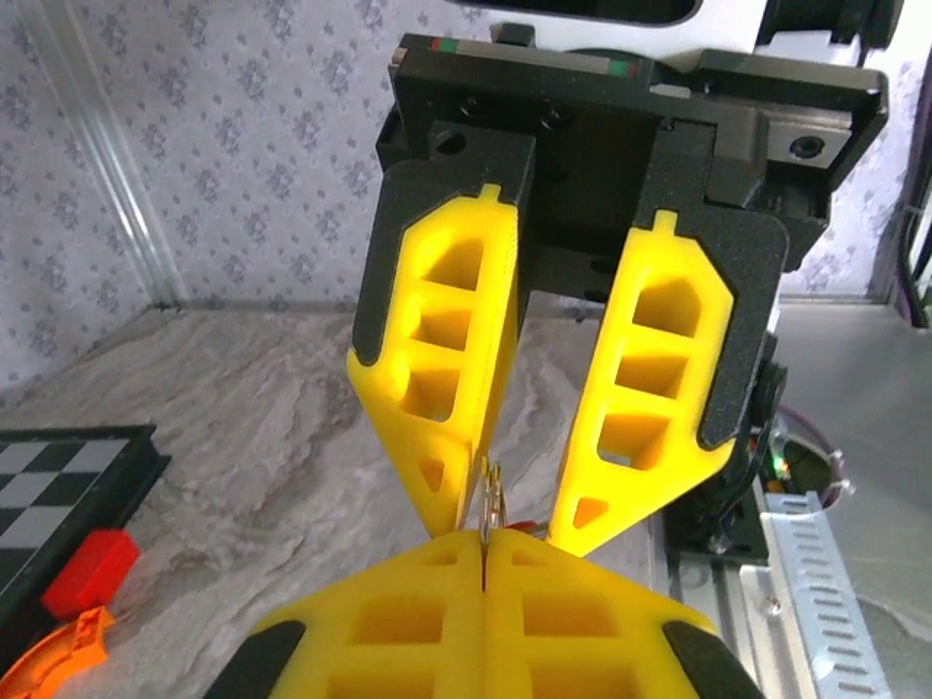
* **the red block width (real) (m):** 0.04
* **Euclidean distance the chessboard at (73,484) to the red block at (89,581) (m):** 0.11
